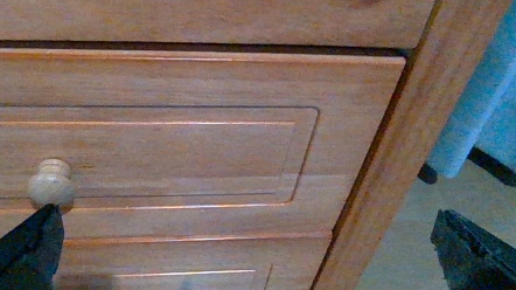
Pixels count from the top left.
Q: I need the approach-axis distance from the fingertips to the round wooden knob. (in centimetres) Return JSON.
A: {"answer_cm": 12.7}
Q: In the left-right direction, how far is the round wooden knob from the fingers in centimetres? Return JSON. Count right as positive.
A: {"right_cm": -9.3}
